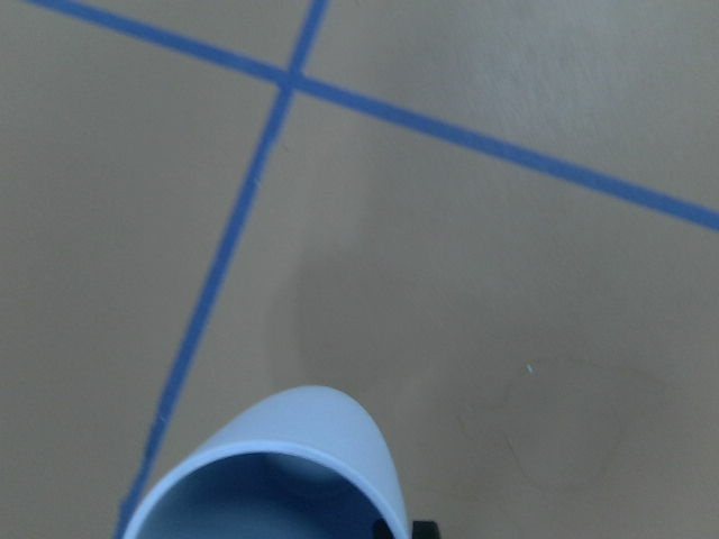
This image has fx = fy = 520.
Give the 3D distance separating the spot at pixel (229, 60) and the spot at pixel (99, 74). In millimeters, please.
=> 88 millimetres
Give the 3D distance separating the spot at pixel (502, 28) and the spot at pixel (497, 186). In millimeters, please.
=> 98 millimetres
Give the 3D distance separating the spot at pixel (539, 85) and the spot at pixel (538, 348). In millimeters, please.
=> 154 millimetres
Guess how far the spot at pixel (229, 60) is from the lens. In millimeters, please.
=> 328 millimetres
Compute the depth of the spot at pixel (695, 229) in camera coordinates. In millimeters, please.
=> 297 millimetres
